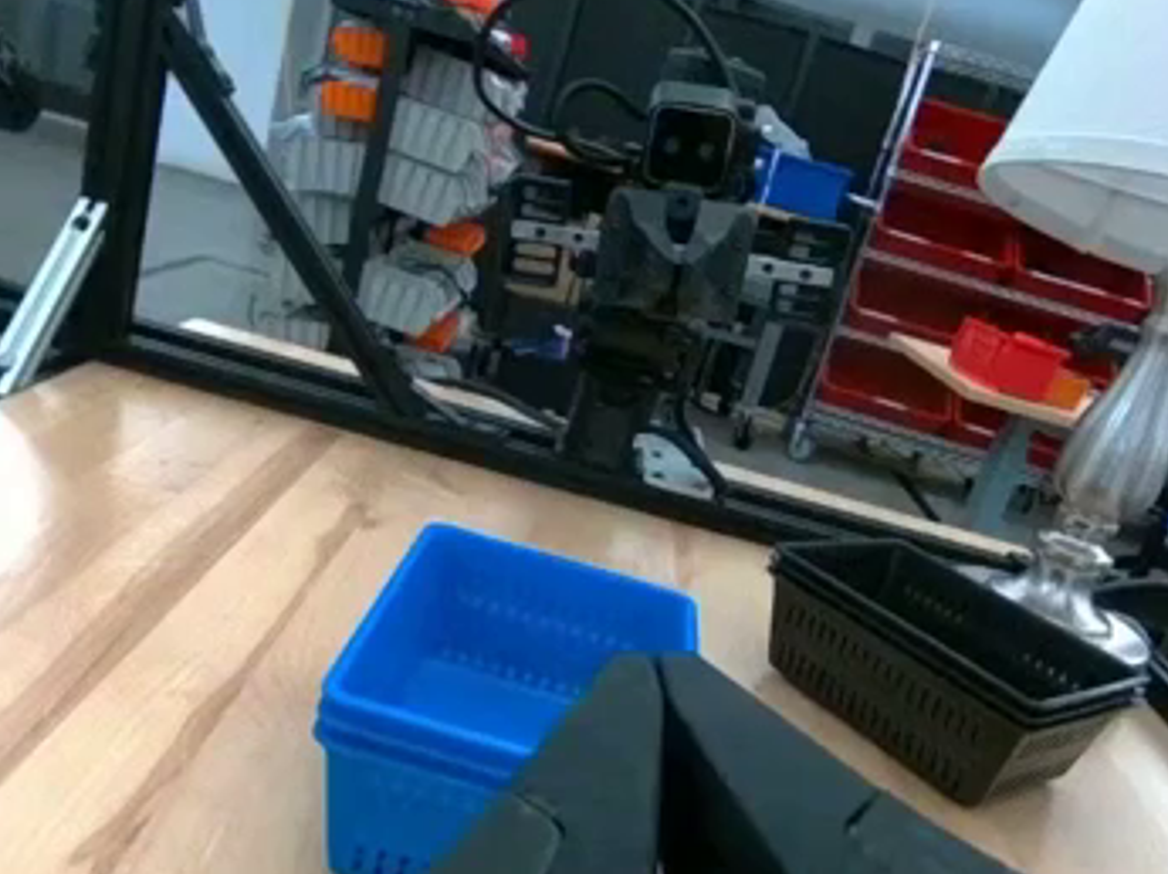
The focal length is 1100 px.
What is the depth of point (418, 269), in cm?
297.6
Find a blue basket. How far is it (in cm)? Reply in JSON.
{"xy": [495, 625], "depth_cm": 44.8}
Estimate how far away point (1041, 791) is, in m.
0.526
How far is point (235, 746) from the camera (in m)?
0.392
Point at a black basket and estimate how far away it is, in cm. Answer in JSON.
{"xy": [949, 672], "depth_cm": 47.4}
